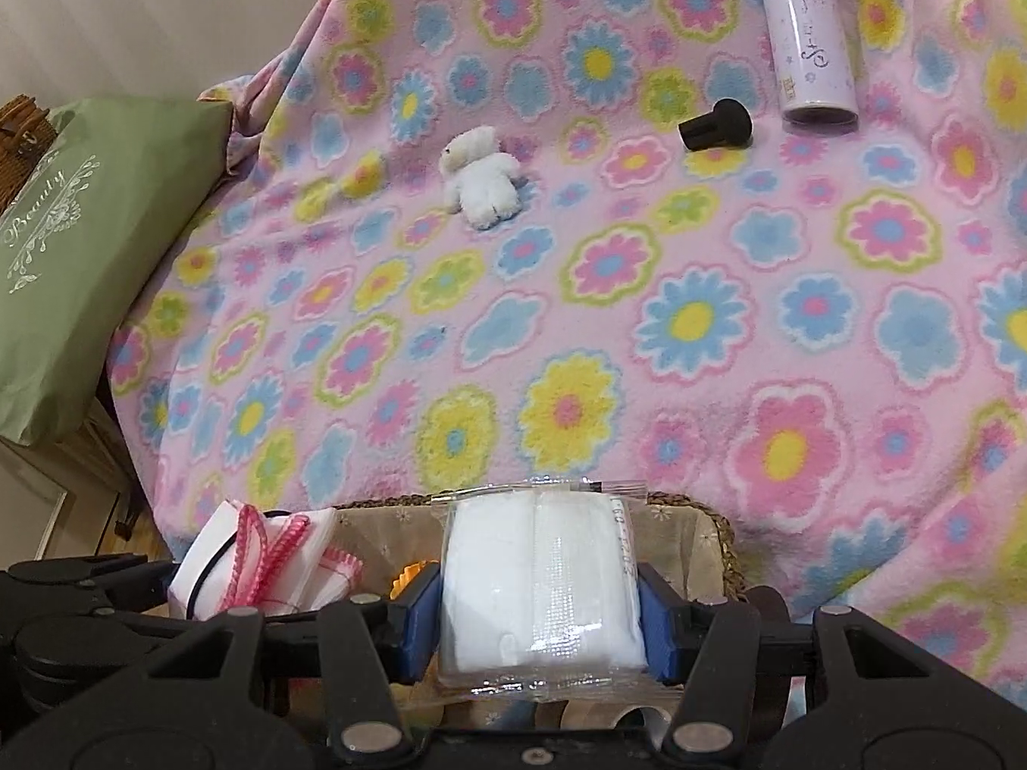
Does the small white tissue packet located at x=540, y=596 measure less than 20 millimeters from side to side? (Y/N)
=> N
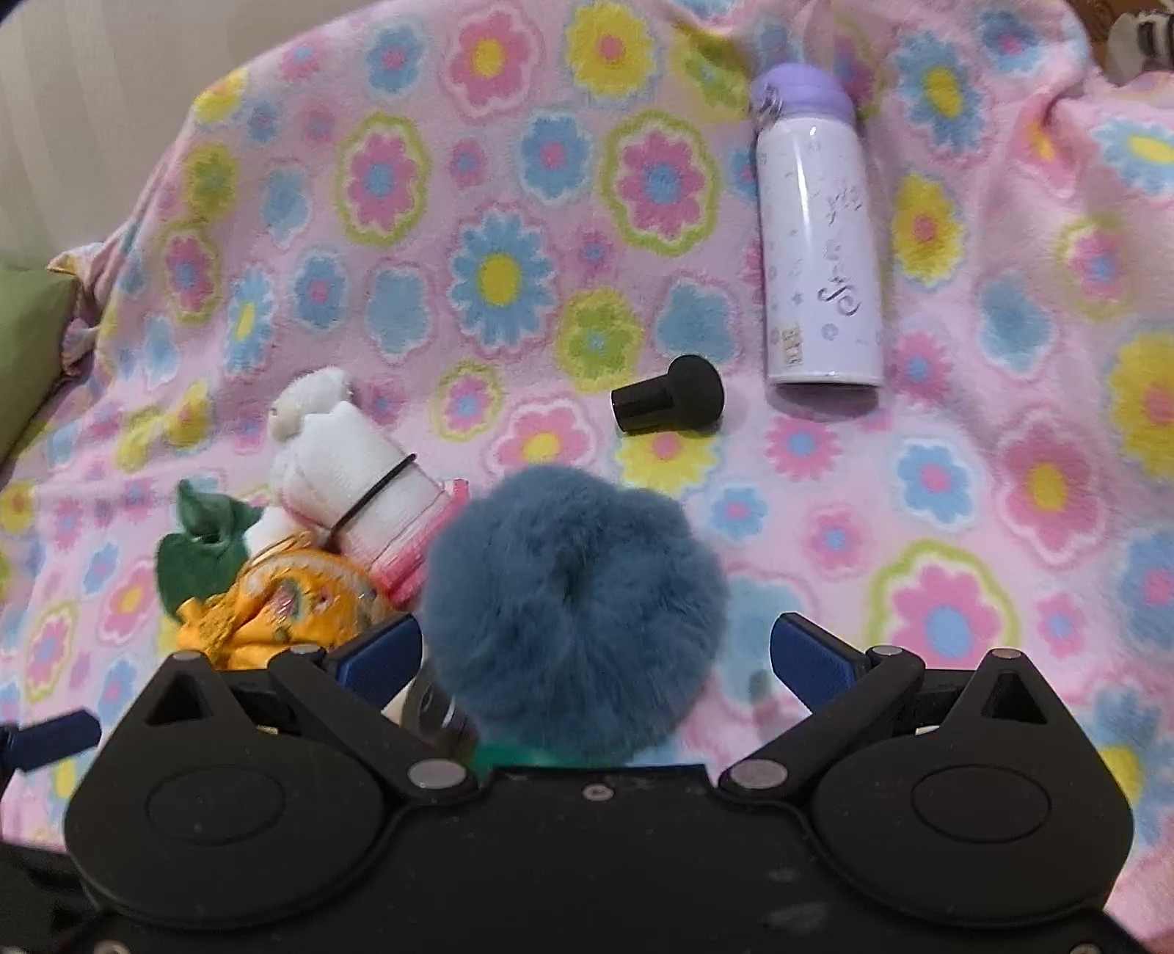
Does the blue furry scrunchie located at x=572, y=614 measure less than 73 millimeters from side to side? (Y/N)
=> N
